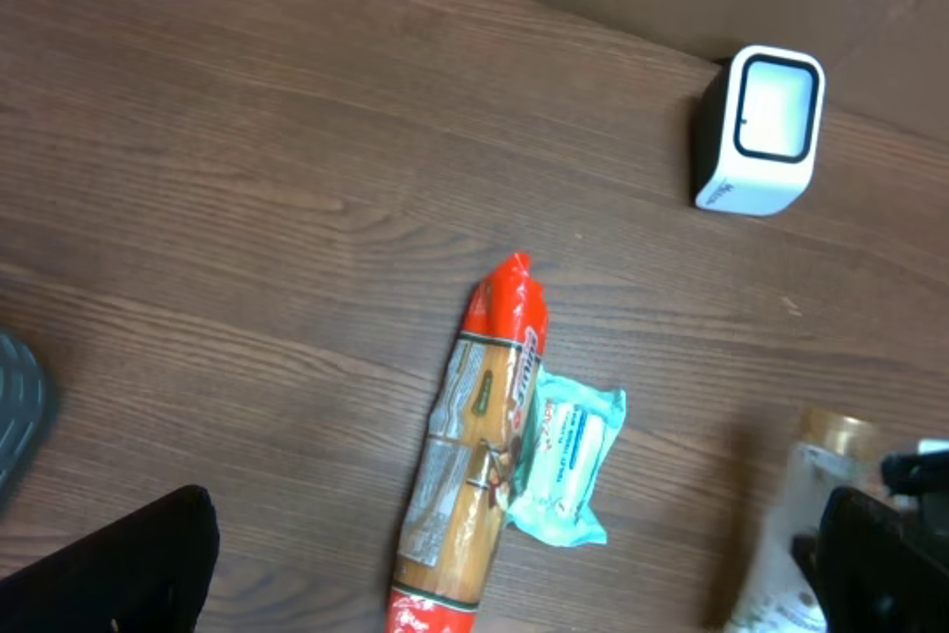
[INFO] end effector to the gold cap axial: 24 centimeters.
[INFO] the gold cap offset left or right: Right by 22 centimeters.
